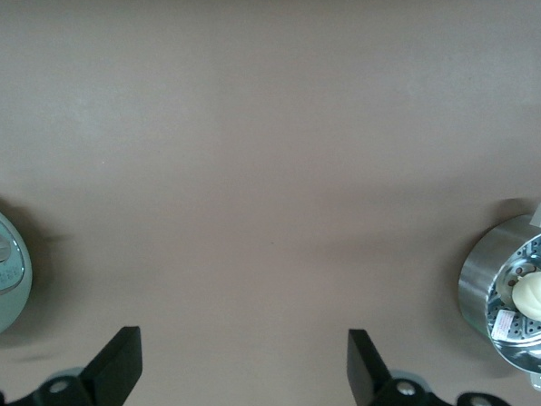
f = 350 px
- Are the camera and the steel vessel @ [477, 286] separated by more than 0.4 m?
= yes
- depth of the surface at [126, 92]
(Unit: m)
= 0.510
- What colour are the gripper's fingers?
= Black
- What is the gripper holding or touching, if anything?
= The gripper isn't holding anything; there is only bare surface between its fingers.
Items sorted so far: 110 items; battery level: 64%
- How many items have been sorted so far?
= 110 items
- depth of the surface at [300, 270]
(Unit: m)
= 0.563
- From this vantage point, how far off is the surface at [30, 245], in m?
= 0.547
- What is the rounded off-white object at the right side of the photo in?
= A shiny metal container
